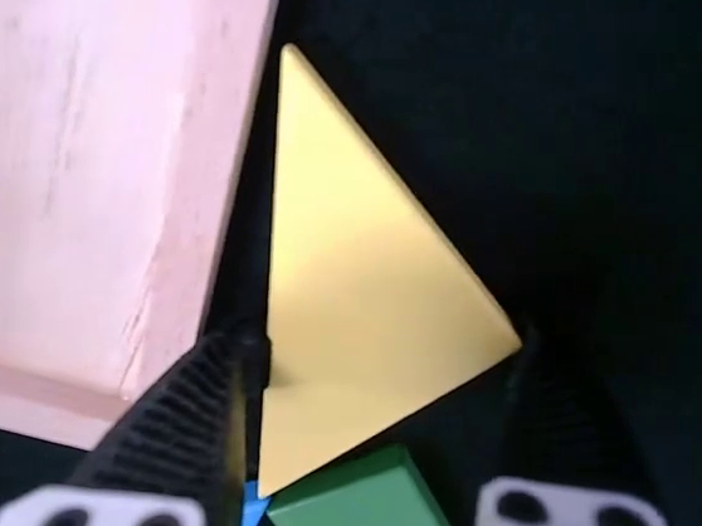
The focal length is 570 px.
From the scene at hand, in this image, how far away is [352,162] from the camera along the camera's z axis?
95 millimetres

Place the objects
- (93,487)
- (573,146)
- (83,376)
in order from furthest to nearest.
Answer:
(83,376) > (573,146) > (93,487)

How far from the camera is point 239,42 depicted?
3.51 inches

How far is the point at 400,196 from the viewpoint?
0.317 feet

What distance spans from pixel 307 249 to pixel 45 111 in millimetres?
51

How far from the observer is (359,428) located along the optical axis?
121 millimetres

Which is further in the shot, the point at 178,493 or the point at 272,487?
the point at 272,487

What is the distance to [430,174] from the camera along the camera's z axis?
0.338 feet

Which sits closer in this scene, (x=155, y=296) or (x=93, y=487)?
(x=93, y=487)

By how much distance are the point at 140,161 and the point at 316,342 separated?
0.047 metres

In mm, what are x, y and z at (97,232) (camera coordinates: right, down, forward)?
(-48, -6, 109)

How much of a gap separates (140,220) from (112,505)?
2.02 inches

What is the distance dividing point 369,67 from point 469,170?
26 mm

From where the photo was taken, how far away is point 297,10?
0.091 m

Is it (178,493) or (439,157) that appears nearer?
(178,493)

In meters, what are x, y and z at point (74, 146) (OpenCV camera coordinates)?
(-0.049, -0.021, 0.101)

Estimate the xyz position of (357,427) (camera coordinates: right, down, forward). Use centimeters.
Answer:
(0.1, 3.4, 12.1)

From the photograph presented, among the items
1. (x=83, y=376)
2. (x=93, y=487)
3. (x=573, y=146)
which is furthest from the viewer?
(x=83, y=376)

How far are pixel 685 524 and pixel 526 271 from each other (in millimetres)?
84

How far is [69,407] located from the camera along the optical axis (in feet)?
0.411

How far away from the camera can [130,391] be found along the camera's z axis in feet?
0.417

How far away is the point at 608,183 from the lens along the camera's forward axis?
10.3 cm

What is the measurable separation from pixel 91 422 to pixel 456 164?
92 mm
